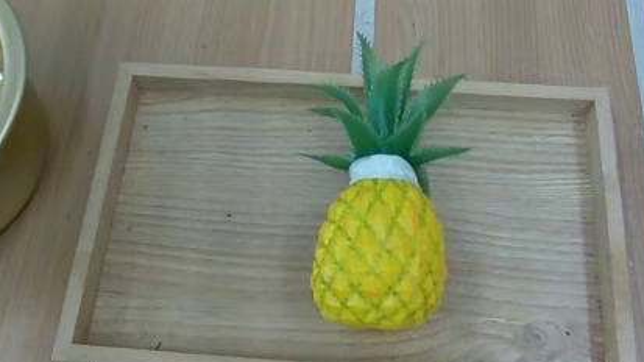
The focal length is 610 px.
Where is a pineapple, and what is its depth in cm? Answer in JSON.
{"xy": [379, 266], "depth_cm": 23.8}
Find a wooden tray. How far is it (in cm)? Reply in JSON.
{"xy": [206, 203], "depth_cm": 31.1}
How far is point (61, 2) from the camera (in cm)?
36.9
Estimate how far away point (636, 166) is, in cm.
32.4
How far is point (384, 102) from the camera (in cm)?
26.4
